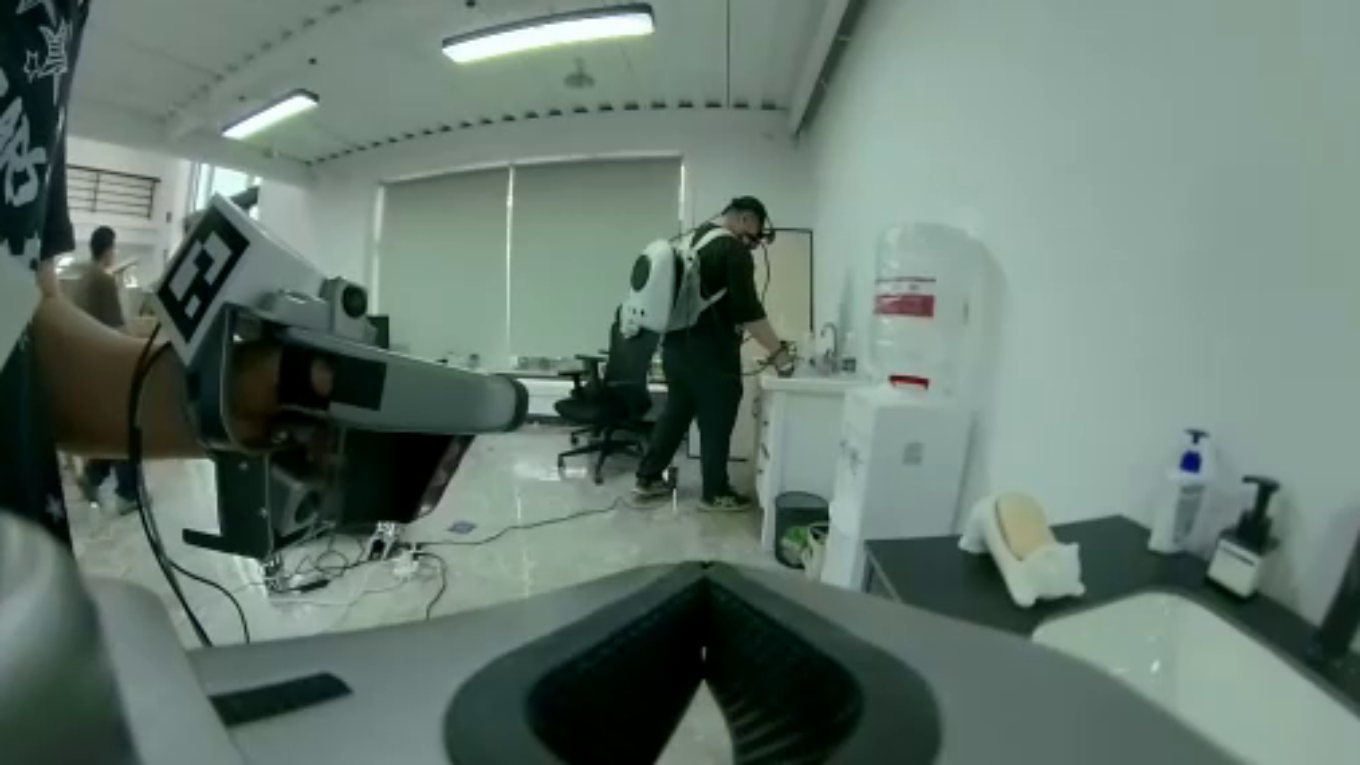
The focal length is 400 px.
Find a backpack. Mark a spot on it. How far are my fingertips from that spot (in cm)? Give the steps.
Where the fingertips would meet: pixel (673, 554), depth ≈ 10.7 cm
Backpack: pixel (666, 299), depth ≈ 180.7 cm
Forward = object depth − fingertip depth = 180.7 − 10.7 = 170.0 cm
Right of the fingertips ≈ -13.8 cm
Down from the fingertips ≈ -35.4 cm
Straight-line distance = √(forward² + right² + down²) = √(170.0² + (-13.8)² + (-35.4)²) = 174.2 cm
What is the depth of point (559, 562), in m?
1.49
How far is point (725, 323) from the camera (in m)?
1.83
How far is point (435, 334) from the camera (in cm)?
356.7
